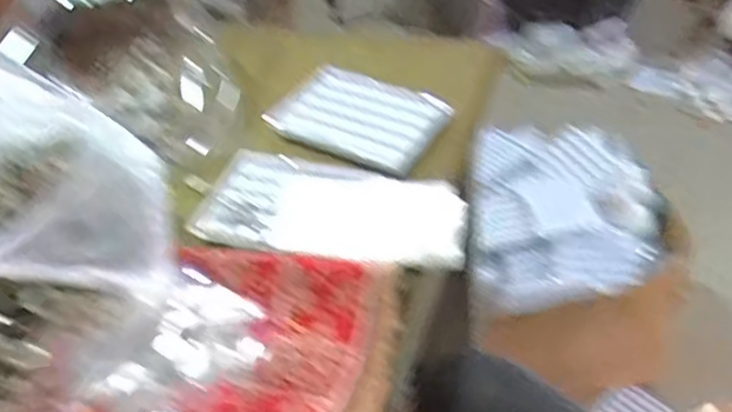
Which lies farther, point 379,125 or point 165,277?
point 379,125

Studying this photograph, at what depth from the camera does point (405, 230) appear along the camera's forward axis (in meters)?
0.538

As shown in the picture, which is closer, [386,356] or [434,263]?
[386,356]

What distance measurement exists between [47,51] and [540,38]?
4.452 feet

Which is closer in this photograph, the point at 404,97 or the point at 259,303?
the point at 259,303

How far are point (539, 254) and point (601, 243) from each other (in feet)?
0.296

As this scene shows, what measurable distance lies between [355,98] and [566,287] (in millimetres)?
472

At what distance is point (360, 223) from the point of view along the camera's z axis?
1.803ft

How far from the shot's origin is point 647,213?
41.26 inches

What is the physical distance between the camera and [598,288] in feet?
3.197

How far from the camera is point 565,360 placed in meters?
1.160

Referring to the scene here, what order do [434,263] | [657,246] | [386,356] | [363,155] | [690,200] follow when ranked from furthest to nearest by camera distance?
[690,200]
[657,246]
[363,155]
[434,263]
[386,356]

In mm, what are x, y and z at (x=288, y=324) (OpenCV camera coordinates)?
(-50, 77, 479)

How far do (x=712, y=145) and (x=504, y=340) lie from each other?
72.5 centimetres

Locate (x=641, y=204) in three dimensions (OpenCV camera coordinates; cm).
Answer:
(39.5, -0.3, 105.1)

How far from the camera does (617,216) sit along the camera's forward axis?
1.037 meters

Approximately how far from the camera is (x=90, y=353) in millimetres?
463

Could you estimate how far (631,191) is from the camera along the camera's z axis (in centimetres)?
105.2

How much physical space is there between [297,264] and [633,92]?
141.1cm

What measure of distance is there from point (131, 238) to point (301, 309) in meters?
0.122

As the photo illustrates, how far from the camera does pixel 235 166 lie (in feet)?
1.965

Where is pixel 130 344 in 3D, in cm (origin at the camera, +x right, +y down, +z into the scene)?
(-15.0, 8.8, 46.7)

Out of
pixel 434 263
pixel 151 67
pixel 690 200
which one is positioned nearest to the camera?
pixel 434 263
